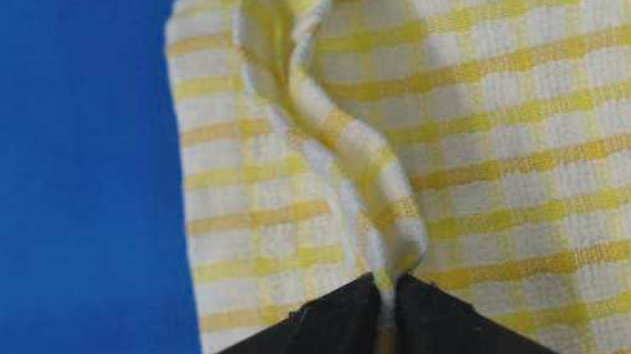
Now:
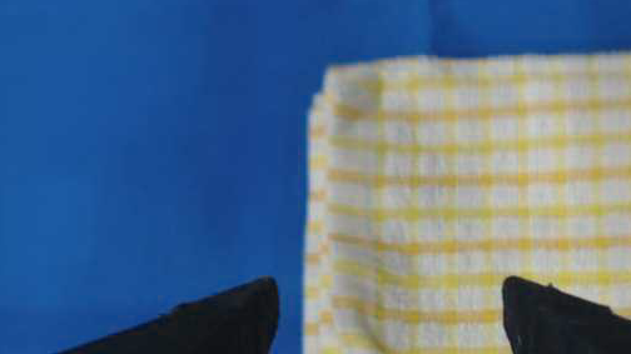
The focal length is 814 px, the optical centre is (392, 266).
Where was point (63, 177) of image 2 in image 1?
out of view
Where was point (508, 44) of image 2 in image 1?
out of view
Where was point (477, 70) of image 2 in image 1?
out of view
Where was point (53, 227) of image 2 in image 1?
out of view
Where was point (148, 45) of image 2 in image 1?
out of view
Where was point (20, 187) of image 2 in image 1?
out of view
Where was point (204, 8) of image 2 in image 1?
out of view
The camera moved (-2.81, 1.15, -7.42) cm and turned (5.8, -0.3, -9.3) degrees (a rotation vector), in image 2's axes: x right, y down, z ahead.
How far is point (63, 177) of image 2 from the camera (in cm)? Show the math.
Match in image 1: out of view, so can't triangulate
Depth by eye ≈ 33.5 cm
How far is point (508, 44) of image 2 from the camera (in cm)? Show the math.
Match in image 1: out of view, so can't triangulate
Depth by eye ≈ 32.5 cm
